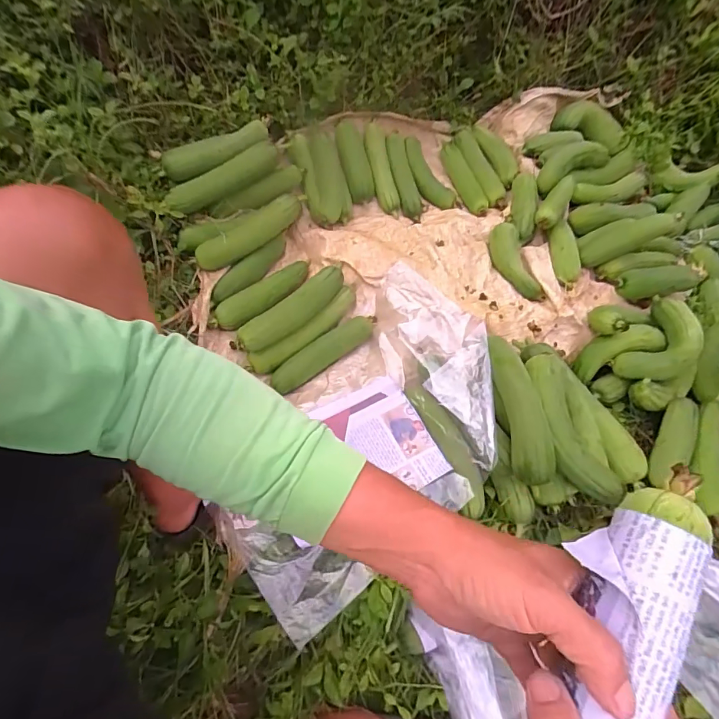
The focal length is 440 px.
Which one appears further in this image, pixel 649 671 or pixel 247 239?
pixel 247 239

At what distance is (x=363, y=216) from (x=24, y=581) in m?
0.89

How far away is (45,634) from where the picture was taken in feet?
1.21

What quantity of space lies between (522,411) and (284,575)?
40.9 centimetres

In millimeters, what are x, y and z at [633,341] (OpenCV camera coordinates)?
(484, -29, 820)

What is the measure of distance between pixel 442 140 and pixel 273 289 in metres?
0.60

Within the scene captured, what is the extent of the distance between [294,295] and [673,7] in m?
1.12

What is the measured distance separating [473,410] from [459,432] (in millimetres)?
41

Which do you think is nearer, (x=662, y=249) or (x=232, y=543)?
(x=232, y=543)

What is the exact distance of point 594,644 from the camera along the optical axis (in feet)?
0.73

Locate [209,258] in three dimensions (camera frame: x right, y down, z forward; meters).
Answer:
(-0.309, -0.202, 0.901)

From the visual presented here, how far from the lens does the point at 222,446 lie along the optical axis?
286mm

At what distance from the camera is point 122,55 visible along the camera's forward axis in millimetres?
891

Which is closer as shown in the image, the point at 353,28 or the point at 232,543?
the point at 232,543

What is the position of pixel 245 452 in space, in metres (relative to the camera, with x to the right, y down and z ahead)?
(-0.075, 0.061, 0.282)

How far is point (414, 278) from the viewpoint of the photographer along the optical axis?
2.863 feet

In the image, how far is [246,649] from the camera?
575mm

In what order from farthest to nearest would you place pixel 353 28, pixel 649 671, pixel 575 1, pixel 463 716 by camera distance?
1. pixel 575 1
2. pixel 353 28
3. pixel 463 716
4. pixel 649 671

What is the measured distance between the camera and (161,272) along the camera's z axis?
34.13 inches

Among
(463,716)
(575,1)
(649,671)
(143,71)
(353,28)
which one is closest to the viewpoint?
(649,671)

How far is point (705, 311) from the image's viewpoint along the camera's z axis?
0.90 metres

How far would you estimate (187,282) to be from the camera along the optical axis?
0.90m

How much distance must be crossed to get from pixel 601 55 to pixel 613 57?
1.09 inches
